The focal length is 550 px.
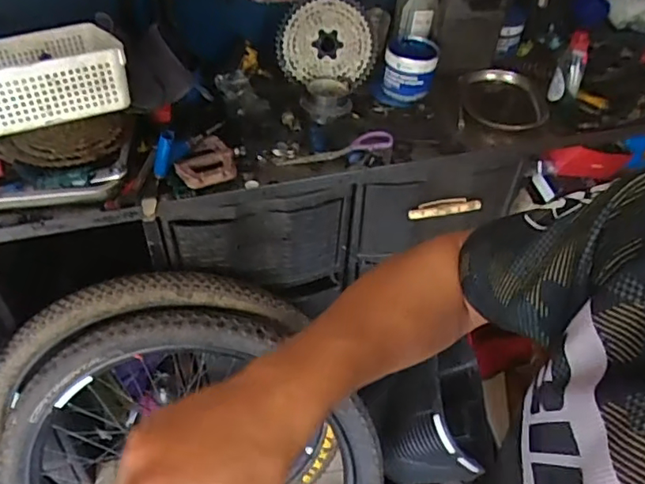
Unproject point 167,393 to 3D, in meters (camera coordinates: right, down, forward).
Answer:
(-0.387, 0.377, 1.373)

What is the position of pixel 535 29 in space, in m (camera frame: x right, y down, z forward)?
(0.465, -0.466, 1.220)

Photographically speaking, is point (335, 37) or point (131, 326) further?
point (335, 37)

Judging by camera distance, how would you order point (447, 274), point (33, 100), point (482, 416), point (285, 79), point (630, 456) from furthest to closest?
point (482, 416) > point (285, 79) > point (33, 100) > point (447, 274) > point (630, 456)

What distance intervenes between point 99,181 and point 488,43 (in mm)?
854

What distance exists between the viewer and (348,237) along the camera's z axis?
3.513ft

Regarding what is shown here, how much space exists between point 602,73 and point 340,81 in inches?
20.48

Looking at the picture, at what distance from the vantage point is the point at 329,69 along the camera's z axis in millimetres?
1094

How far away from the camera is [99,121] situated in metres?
0.84

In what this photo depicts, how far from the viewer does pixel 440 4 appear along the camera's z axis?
113.4 centimetres

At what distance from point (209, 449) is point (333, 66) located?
932mm

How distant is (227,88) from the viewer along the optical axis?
1101mm

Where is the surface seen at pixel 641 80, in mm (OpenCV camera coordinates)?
(621, -317, 1106)

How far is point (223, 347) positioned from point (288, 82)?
21.54 inches

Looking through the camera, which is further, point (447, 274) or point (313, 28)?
point (313, 28)

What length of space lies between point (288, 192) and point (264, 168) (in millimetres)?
81

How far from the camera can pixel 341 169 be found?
93.0cm

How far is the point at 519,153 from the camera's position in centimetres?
102.8

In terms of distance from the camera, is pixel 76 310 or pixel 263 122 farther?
pixel 263 122

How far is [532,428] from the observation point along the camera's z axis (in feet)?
1.00

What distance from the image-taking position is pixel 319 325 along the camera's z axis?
1.247 feet

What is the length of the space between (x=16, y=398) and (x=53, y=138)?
0.51m

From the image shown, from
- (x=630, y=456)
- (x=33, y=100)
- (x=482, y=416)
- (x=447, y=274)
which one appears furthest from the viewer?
(x=482, y=416)
